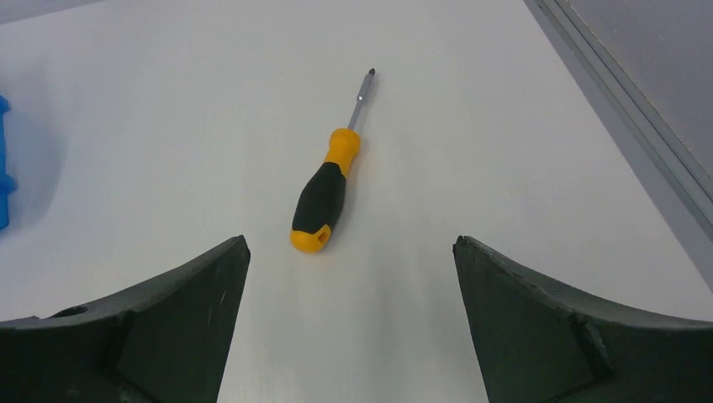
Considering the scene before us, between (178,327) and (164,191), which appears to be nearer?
(178,327)

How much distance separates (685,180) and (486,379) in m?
0.27

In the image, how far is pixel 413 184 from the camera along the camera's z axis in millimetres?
295

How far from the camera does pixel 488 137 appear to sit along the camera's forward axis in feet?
1.01

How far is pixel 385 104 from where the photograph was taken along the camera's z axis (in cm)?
34.1

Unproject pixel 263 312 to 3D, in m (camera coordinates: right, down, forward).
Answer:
(-0.065, 0.079, 0.260)

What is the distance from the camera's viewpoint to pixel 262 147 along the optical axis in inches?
13.21

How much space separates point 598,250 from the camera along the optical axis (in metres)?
0.25

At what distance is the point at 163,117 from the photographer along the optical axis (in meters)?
0.38

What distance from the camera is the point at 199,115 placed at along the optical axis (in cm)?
36.9

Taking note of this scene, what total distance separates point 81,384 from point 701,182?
1.234ft

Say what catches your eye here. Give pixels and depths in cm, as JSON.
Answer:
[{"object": "metal frame rail", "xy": [623, 110], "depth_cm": 31.4}]

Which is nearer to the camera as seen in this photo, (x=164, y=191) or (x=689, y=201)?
(x=689, y=201)

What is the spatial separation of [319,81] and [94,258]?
0.26 meters

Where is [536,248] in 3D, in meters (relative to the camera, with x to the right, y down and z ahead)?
(0.129, 0.032, 0.257)

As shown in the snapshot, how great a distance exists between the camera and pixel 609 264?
245 mm

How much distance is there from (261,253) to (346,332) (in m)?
0.09
